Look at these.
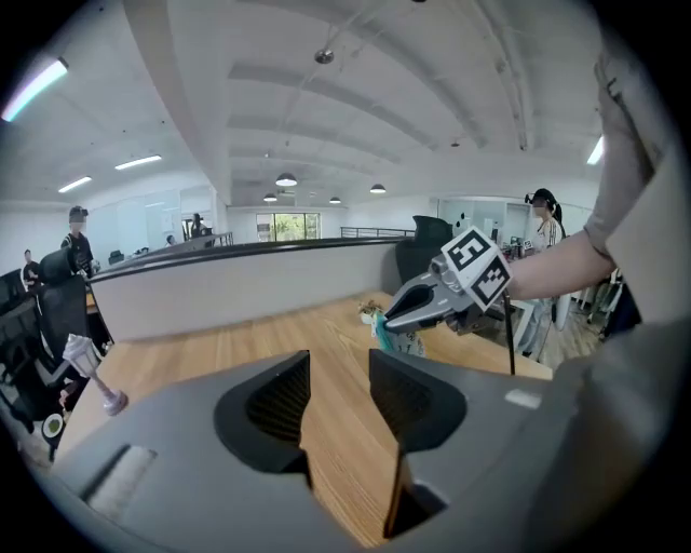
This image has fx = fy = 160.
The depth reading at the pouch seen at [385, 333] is 23 cm.
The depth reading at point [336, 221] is 657 cm.
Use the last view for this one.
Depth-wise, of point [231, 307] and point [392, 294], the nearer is point [231, 307].
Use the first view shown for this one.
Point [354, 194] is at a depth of 642 cm.
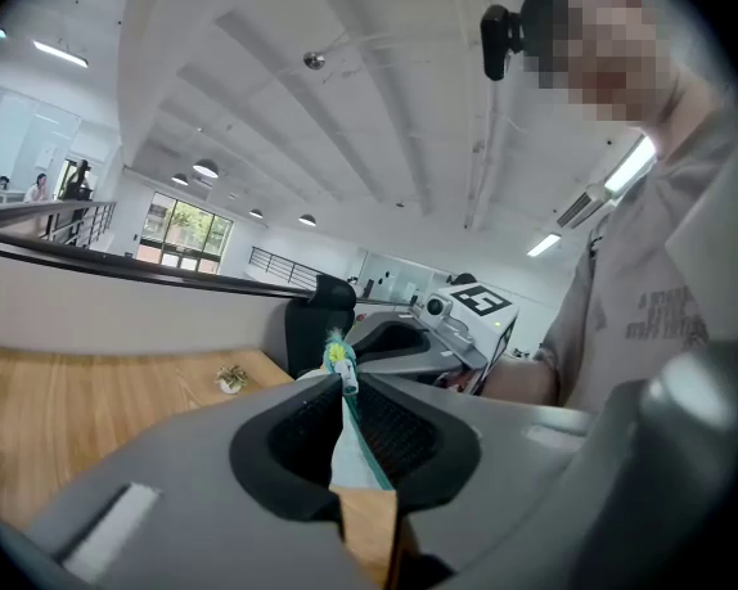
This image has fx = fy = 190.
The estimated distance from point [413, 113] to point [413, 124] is 20 cm.
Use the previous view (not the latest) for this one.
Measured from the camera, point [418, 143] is 380 cm away.
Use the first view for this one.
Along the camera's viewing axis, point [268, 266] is 56 cm out.
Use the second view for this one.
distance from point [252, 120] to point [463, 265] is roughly 601 cm
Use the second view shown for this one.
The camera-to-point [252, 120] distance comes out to 260 cm.
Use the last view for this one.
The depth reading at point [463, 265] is 491 cm.
